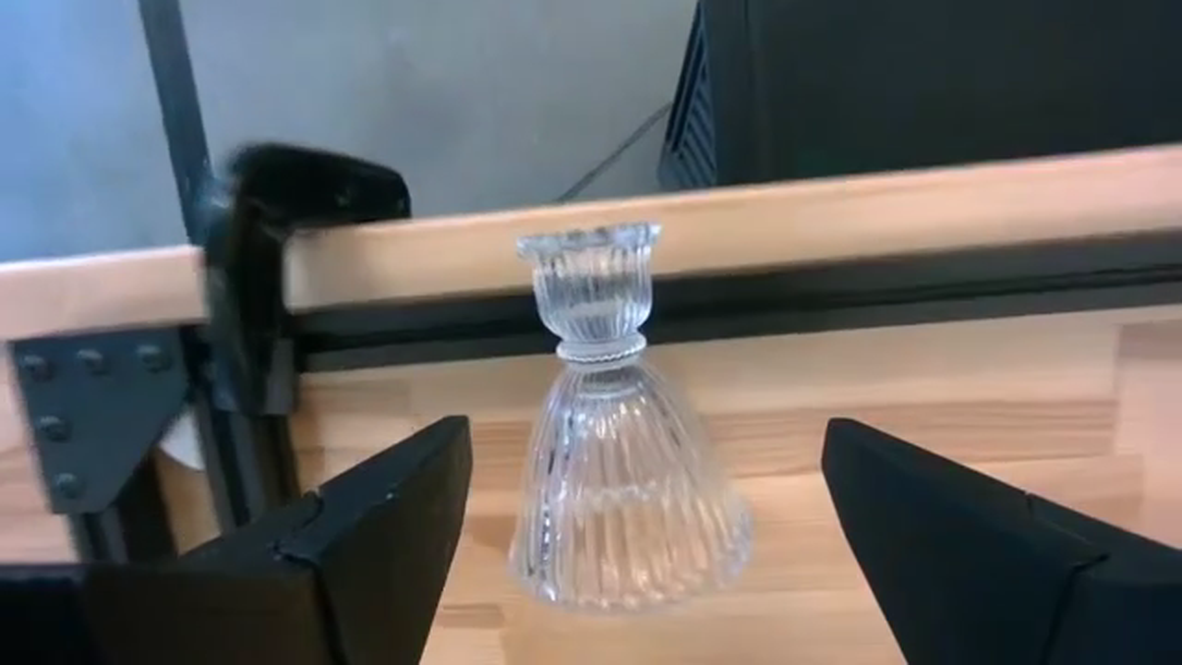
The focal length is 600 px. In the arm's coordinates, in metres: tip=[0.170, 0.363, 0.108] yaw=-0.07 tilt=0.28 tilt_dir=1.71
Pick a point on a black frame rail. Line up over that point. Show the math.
Black frame rail: at (739, 298)
Going straight down, the gripper lands at: (645, 383)
Error right in the picture ≈ 0.028 m
Error up in the picture ≈ 0.026 m
Picture right, in the arm's axes = (cos(yaw), sin(yaw)) = (cos(-0.07), sin(-0.07)) = (0.998, -0.070)
Picture up, in the arm's axes = (-sin(yaw), cos(yaw)) = (0.070, 0.998)
Move = error right × picture right + error up × picture up = 0.028 × (0.998, -0.070) + 0.026 × (0.070, 0.998) = (0.030, 0.024) m
Goal = tip + move = (0.170, 0.363) + (0.030, 0.024) = (0.200, 0.387) m
Length of the move = √(0.030² + 0.024²) = 0.038 m
Lined up before the move (within 0.02 m)? 0.038 ≥ 0.02, so no
